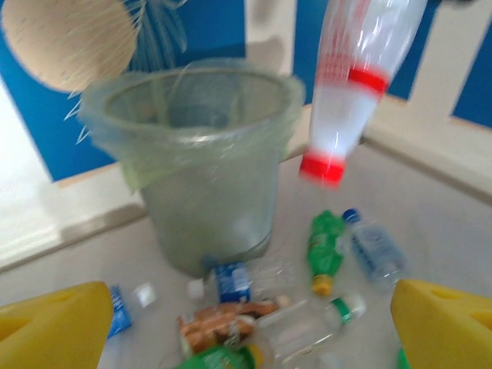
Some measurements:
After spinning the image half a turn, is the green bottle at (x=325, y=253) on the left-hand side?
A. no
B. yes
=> B
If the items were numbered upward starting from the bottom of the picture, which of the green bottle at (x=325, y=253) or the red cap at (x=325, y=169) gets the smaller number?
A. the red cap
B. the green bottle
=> B
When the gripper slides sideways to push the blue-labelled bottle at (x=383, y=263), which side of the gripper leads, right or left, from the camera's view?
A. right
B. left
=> A
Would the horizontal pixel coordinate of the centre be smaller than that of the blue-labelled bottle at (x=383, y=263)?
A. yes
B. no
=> A
